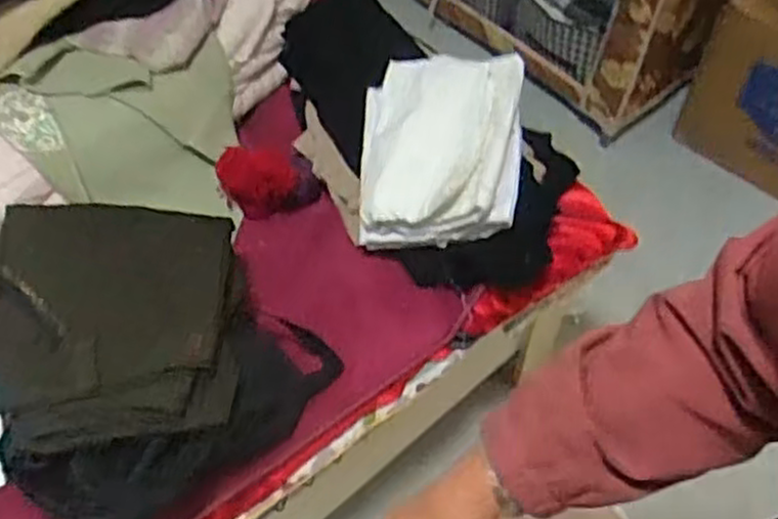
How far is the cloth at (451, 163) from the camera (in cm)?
101.5
